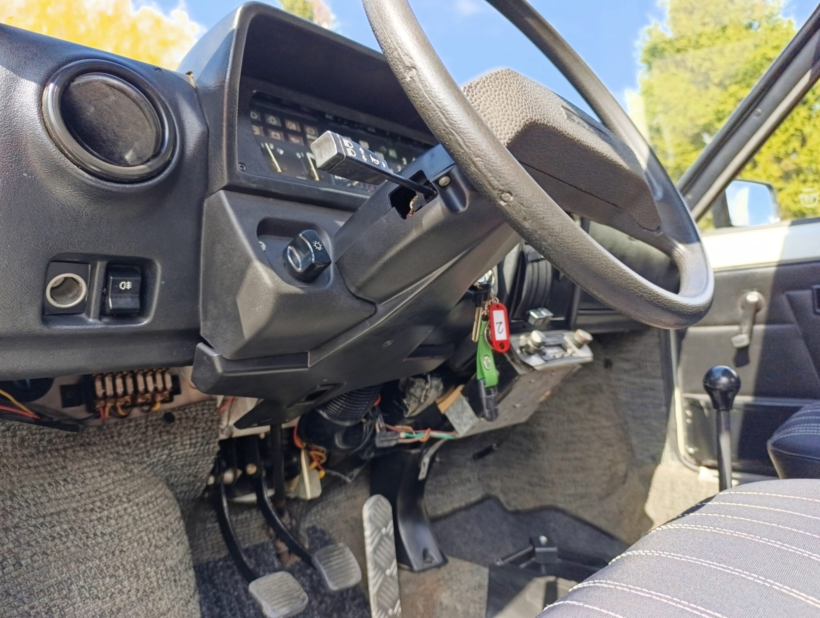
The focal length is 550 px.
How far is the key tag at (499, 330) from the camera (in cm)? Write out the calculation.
Opposite edges: (497, 301), (500, 352)
True span ≈ 5.4 cm
Span in pixels = √((500 − 497)² + (352 − 301)²) = 51 px
Distance = focal length × true span / span in pixels = 550 × 5.4 / 51 = 58.2 cm
